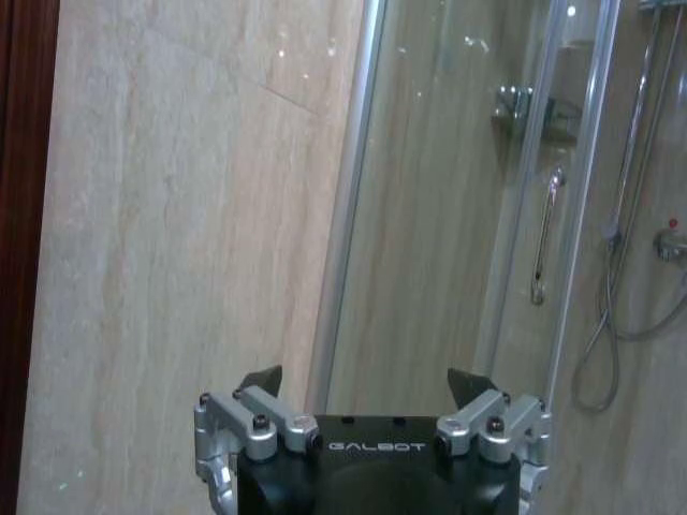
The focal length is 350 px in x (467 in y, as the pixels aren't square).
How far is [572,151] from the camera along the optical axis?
0.48m

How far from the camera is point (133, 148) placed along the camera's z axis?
0.47 metres

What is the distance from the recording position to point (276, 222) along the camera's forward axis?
0.64 meters

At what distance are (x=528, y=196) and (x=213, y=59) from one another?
48.7 cm

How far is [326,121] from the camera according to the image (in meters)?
0.69

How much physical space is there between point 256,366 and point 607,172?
112.4cm

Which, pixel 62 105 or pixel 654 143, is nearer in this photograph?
pixel 62 105

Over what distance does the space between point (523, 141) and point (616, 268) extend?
78.9cm

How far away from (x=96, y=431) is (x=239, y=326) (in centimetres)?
23.0

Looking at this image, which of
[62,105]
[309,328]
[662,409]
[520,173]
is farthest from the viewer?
[662,409]

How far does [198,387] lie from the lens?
0.58 m

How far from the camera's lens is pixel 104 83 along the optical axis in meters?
0.44

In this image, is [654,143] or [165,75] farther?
[654,143]

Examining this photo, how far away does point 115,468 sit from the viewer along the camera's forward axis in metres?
0.52

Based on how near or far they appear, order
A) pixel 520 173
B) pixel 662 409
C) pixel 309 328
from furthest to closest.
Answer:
pixel 662 409 → pixel 309 328 → pixel 520 173

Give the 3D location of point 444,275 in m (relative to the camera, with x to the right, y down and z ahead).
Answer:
(0.152, 0.013, 0.575)

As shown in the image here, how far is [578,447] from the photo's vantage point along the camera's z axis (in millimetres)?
1085

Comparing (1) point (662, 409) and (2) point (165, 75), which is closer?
(2) point (165, 75)

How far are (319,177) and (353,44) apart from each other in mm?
217

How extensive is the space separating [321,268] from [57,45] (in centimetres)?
47.6

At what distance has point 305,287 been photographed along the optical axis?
28.06 inches

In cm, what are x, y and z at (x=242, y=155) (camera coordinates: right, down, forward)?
(-18.2, -13.6, 58.0)

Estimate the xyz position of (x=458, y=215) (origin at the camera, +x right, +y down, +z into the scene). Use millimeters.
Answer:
(172, -59, 566)
